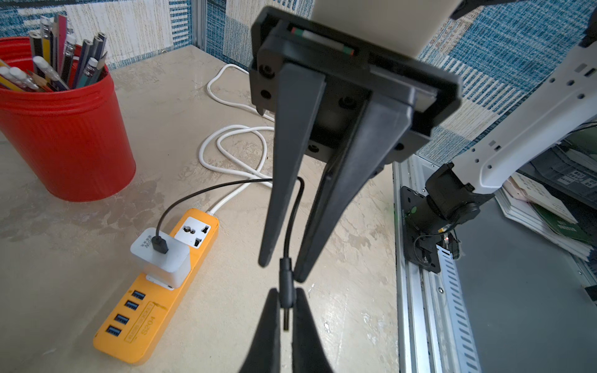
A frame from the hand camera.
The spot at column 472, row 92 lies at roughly 0.56 m from the camera.
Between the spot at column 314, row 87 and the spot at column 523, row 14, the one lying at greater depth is the spot at column 523, row 14.
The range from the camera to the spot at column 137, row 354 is 0.19 m.
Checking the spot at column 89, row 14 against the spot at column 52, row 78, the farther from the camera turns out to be the spot at column 89, row 14.
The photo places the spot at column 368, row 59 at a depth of 0.09 m.
